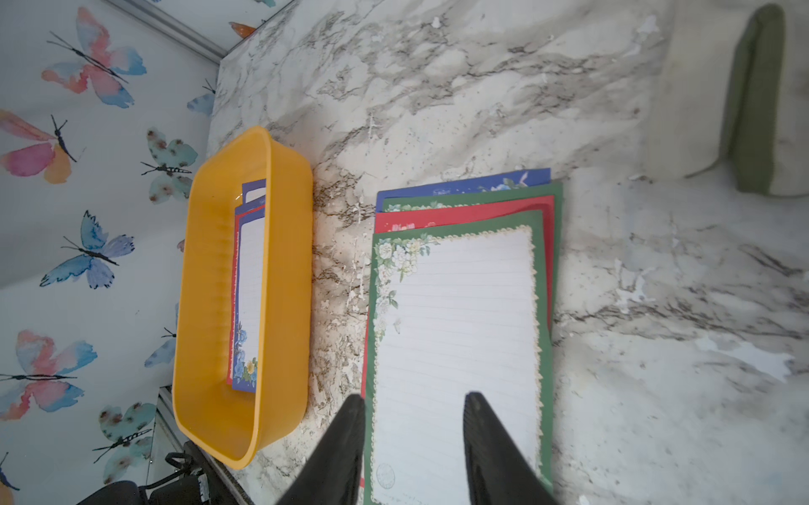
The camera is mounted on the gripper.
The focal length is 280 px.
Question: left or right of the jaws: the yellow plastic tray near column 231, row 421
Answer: left

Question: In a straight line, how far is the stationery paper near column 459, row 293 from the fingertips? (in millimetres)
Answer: 150

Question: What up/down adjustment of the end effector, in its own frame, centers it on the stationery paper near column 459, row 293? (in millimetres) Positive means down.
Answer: 48

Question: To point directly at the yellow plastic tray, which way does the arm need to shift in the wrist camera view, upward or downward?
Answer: down

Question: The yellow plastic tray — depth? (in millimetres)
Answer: 372

